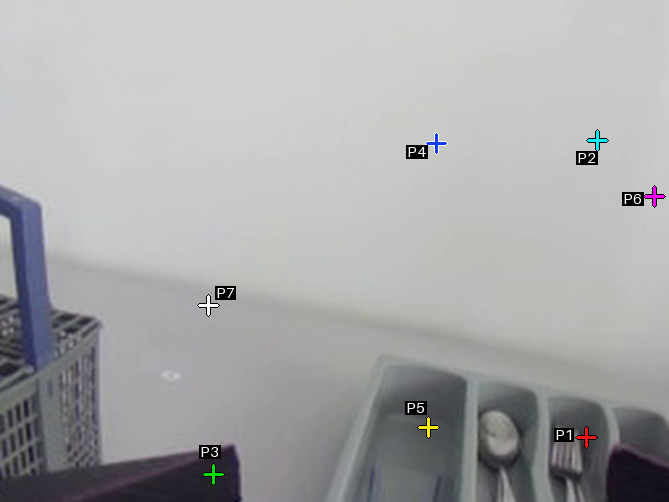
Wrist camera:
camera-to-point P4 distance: 0.761 m.
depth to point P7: 0.783 m.
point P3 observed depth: 0.091 m.
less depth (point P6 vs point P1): Point P1.
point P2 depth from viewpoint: 0.720 m.
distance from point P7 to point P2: 0.557 m.
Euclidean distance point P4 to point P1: 0.421 m.
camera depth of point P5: 0.532 m.
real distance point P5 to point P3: 0.471 m.
